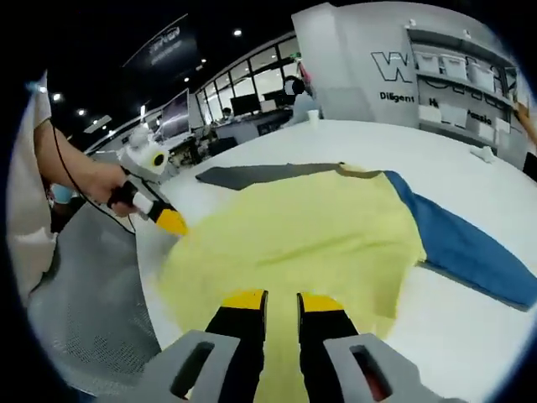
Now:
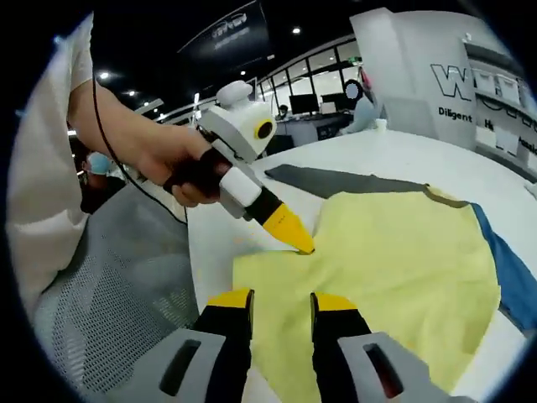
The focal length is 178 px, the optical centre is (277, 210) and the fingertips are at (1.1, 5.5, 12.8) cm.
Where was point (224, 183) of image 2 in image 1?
[134, 201]
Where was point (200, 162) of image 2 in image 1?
[123, 188]
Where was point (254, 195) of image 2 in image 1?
[149, 206]
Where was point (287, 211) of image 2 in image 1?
[170, 212]
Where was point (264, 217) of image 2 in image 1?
[156, 218]
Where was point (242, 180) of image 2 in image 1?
[142, 198]
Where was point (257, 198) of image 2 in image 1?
[151, 208]
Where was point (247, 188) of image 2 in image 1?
[145, 203]
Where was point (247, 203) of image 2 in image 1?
[147, 211]
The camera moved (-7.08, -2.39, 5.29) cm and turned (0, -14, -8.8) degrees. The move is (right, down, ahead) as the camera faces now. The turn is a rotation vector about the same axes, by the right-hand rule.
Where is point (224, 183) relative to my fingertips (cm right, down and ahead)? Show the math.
Same point in image 1: (134, 201)
Lens distortion: too large to triangulate
Depth by eye ≈ 14.6 cm
Right of the camera ≈ -4.6 cm
Down from the camera ≈ -2.3 cm
From the fingertips = (right, down, depth) − fingertips = (-4.6, -2.3, 14.6) − (1.1, 5.5, 12.8) = (-5.7, -7.8, 1.8) cm
Would closing now pinch that exact spot? no
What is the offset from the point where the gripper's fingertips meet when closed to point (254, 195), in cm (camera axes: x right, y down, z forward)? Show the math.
Same point in image 1: (149, 206)
Lens distortion: too large to triangulate
Depth by eye ≈ 14.6 cm
Right of the camera = (x − centre x) × depth ÷ focal length = (254 − 277) × 14.6 ÷ 178 = -1.9 cm
Down from the camera = (y − centre y) × depth ÷ focal length = (195 − 210) × 14.6 ÷ 178 = -1.2 cm
From the fingertips = (right, down, depth) − fingertips = (-1.9, -1.2, 14.6) − (1.1, 5.5, 12.8) = (-3.0, -6.7, 1.8) cm
Would closing now pinch that exact spot? no
